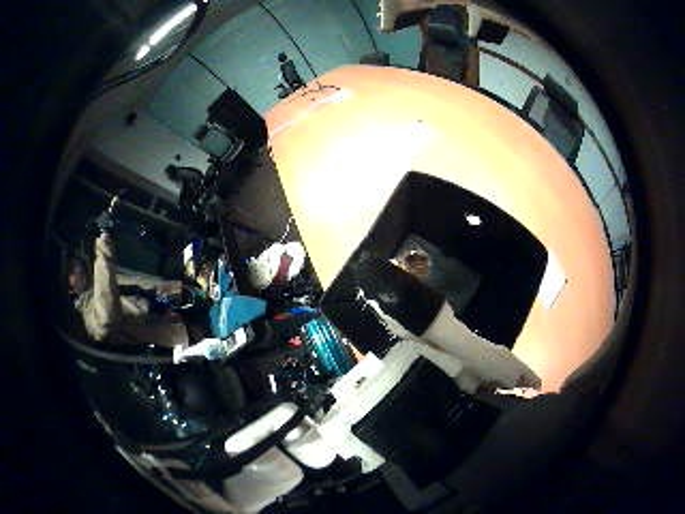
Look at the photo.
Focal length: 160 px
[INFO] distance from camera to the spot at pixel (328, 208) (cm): 66.1
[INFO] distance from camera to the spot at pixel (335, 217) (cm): 63.7
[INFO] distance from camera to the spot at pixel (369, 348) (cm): 22.5
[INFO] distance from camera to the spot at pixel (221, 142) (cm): 235.6
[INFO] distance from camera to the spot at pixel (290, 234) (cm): 187.1
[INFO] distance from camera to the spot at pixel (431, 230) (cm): 40.4
